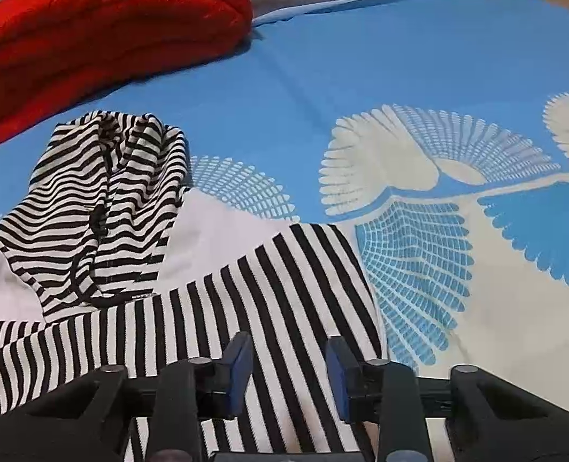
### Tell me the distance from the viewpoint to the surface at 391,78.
The surface at 391,78 sits about 51.0 cm away.

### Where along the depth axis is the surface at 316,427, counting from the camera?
The camera is 22.0 cm from the surface at 316,427.

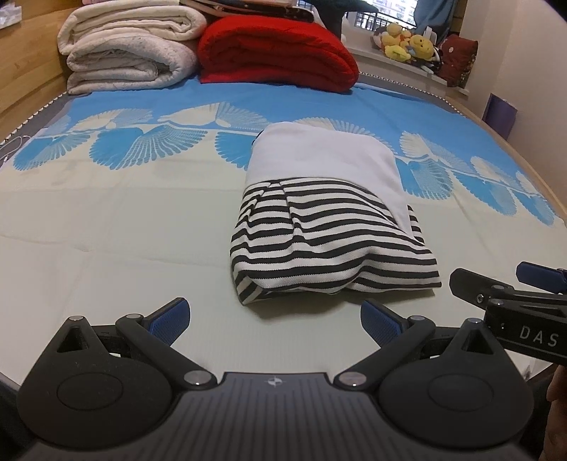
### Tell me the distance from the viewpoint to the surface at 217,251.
The surface at 217,251 sits about 31.6 cm away.

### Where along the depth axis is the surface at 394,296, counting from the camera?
The camera is 29.7 cm from the surface at 394,296.

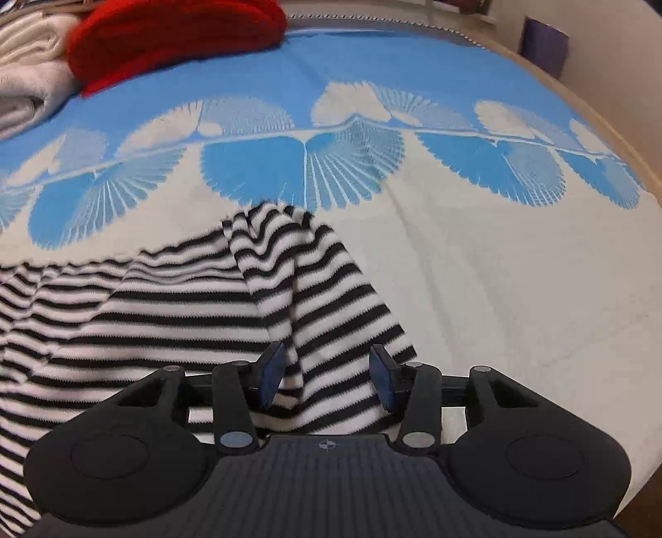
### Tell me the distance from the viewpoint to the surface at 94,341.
The surface at 94,341 sits about 15.0 cm away.

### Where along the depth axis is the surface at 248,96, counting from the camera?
The camera is 44.0 cm from the surface at 248,96.

